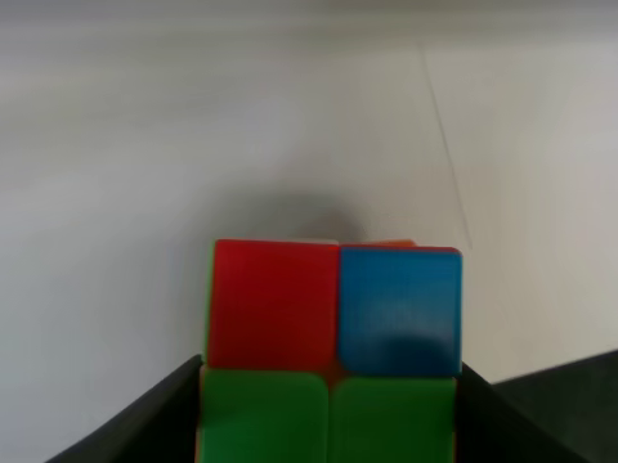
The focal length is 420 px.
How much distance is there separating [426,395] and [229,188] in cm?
10.1

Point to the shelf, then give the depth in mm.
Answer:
[148,116], 158 mm

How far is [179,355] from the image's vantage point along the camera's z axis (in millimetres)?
141

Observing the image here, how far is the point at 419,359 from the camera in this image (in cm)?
8.8

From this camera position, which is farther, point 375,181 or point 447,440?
point 375,181

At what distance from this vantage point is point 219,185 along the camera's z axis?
0.156 m

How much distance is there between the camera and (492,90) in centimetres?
18.6

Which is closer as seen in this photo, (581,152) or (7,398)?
(7,398)

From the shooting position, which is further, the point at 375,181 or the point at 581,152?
the point at 581,152

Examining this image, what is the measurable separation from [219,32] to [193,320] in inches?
4.46

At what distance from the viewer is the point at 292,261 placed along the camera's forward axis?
0.294 ft

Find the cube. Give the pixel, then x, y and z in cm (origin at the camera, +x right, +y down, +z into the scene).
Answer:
[330,309], at (0.5, 1.6, 8.9)

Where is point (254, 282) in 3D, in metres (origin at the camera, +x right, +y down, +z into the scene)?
(-0.011, 0.011, 0.089)

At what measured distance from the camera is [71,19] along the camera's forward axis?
162mm

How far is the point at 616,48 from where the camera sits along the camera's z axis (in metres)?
0.208

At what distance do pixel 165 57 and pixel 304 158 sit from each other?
0.066 metres

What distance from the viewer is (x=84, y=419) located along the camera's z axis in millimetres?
132

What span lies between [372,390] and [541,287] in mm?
115

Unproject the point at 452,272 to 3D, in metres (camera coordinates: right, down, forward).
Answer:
(0.032, 0.009, 0.091)
